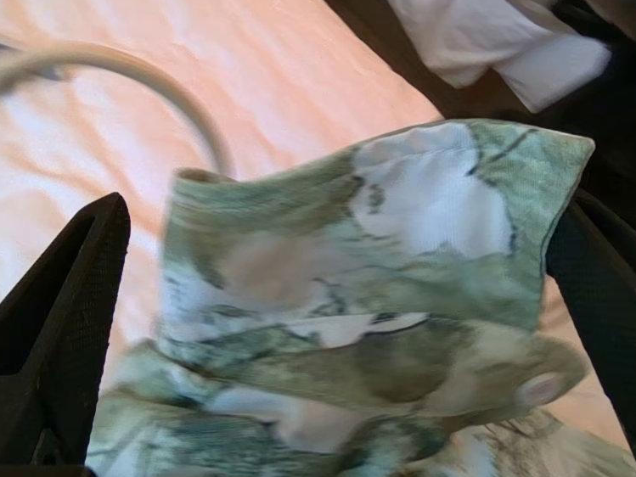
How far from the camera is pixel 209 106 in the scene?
50.5 cm

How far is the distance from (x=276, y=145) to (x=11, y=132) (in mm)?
231

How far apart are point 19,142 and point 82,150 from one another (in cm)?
5.5

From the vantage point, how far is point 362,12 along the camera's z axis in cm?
133.1

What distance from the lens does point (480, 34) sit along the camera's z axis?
0.84m

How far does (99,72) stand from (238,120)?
148mm

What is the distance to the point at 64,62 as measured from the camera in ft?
1.69

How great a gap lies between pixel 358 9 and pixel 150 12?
0.87 meters

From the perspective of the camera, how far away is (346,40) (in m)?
0.59

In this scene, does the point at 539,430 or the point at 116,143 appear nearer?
the point at 539,430

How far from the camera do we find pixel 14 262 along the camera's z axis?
388 mm

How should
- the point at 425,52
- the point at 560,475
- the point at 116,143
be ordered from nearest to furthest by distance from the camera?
the point at 560,475, the point at 116,143, the point at 425,52

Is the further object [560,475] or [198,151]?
[198,151]

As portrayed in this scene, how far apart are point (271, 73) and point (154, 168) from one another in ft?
0.54

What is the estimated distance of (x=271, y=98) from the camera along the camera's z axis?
0.52 metres

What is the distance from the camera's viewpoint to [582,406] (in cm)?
41.2

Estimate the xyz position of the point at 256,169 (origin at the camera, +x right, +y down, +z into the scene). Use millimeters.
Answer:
(-55, -61, 476)

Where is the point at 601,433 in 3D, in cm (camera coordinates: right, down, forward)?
(19.6, 13.5, 39.6)

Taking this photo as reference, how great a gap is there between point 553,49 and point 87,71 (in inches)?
25.09

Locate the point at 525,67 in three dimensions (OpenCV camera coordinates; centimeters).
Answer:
(31.3, -26.2, 85.3)

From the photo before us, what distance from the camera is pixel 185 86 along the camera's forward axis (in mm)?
518

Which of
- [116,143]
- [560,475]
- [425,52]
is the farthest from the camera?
[425,52]
